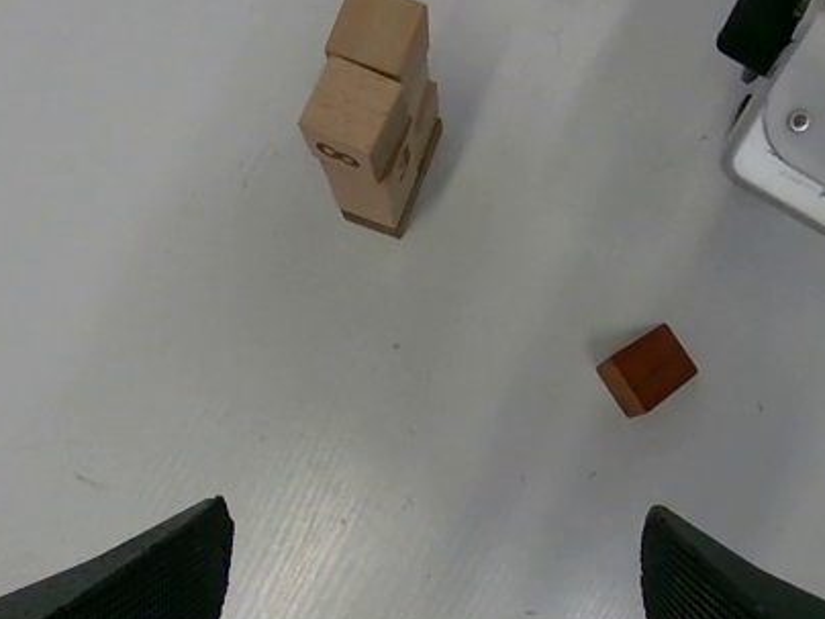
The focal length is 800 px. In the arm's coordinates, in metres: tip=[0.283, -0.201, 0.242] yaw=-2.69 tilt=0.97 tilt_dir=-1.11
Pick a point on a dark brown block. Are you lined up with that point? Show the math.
Dark brown block: at (654, 364)
Spot straight below the gripper: (459, 502)
Error right in the image ≈ 0.089 m
Error up in the image ≈ 0.064 m
Image right, in the arm's axes = (cos(yaw), sin(yaw)) = (cos(-2.69), sin(-2.69)) = (-0.900, -0.436)
Image up, in the arm's axes = (-sin(yaw), cos(yaw)) = (0.436, -0.900)
Move = error right × image right + error up × image up = 0.089 × (-0.900, -0.436) + 0.064 × (0.436, -0.900) = (-0.052, -0.096) m
New position = tip + move = (0.283, -0.201) + (-0.052, -0.096) = (0.231, -0.297) m
Length of the move = √((-0.052)² + (-0.096)²) = 0.109 m
Lined up (within 0.02 m)? 0.109 ≥ 0.02, so no
